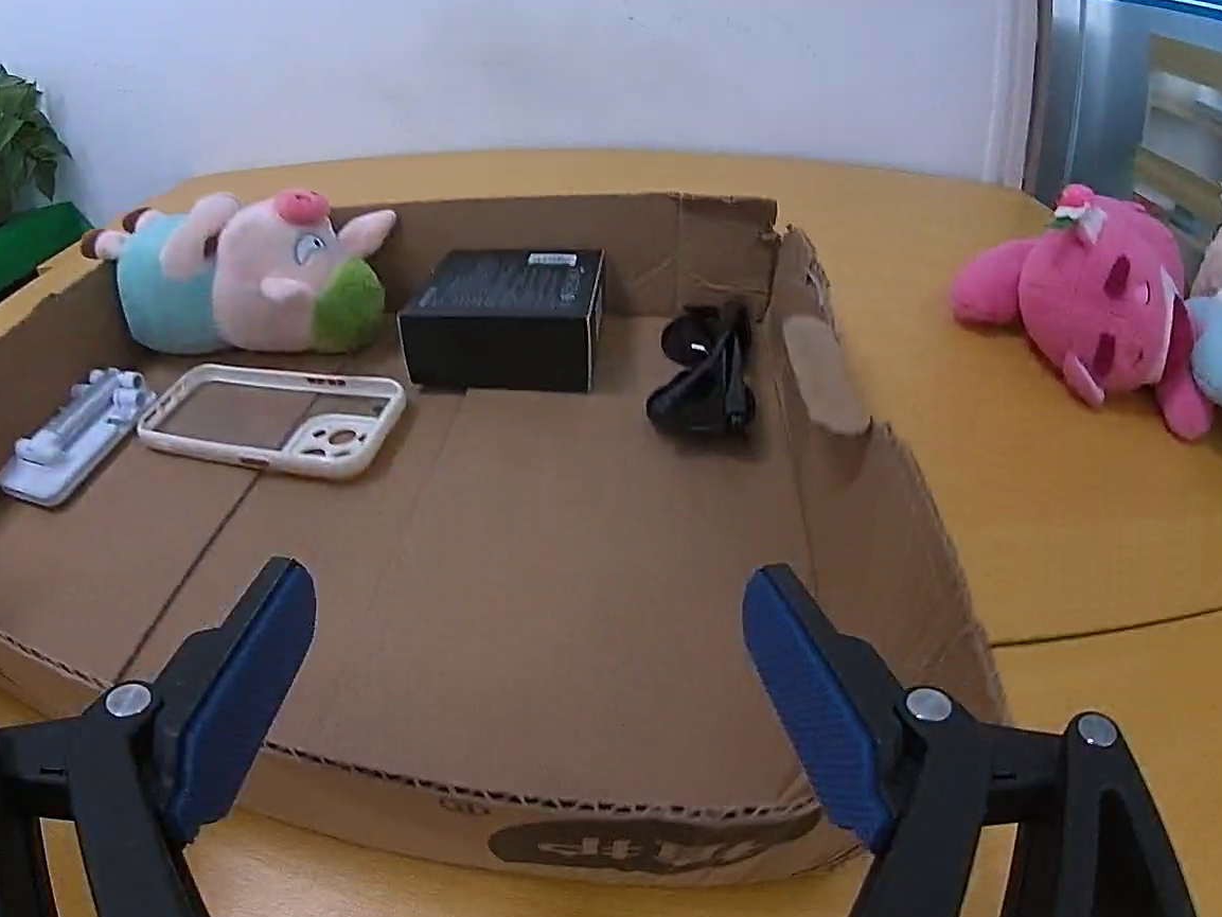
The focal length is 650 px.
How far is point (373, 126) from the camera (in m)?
0.915
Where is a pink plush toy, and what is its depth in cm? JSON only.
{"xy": [1073, 299], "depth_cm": 29.7}
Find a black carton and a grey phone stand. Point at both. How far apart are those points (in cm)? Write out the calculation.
Black carton: pixel (508, 319), depth ≈ 32.8 cm
Grey phone stand: pixel (71, 443), depth ≈ 30.3 cm
Difference in the image plane ≈ 25.6 cm
Depth difference = 32.8 − 30.3 = 2.5 cm
Straight-line distance = √(difference in the image plane² + depth difference²) = √(25.6² + 2.5²) = 25.7 cm
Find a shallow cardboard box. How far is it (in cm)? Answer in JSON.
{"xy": [629, 830], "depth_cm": 10.7}
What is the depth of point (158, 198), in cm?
89.0
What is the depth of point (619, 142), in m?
0.871
